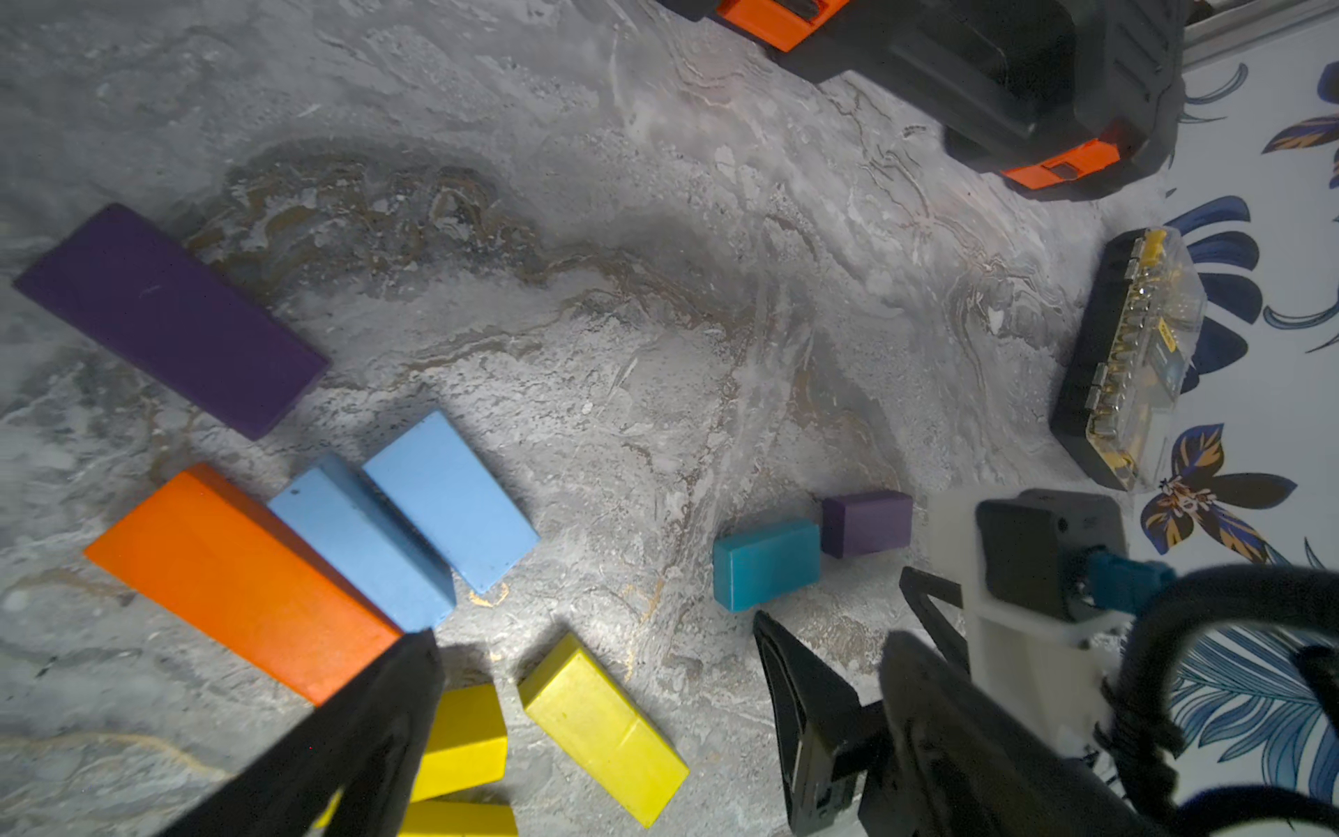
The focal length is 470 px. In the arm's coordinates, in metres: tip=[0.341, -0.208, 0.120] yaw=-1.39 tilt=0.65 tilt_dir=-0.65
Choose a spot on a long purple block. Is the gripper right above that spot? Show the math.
Long purple block: at (169, 319)
Spot straight below the gripper: (538, 530)
Error right in the picture ≈ -0.099 m
Error up in the picture ≈ 0.069 m
Picture right, in the arm's axes = (cos(yaw), sin(yaw)) = (cos(-1.39), sin(-1.39)) = (0.180, -0.984)
Picture up, in the arm's axes = (-sin(yaw), cos(yaw)) = (0.984, 0.180)
Move = error right × picture right + error up × picture up = -0.099 × (0.180, -0.984) + 0.069 × (0.984, 0.180) = (0.050, 0.110) m
New position = tip + move = (0.341, -0.208) + (0.050, 0.110) = (0.391, -0.098) m
Length of the move = √(0.050² + 0.110²) = 0.121 m
Lined up (within 0.02 m)? 0.121 ≥ 0.02, so no
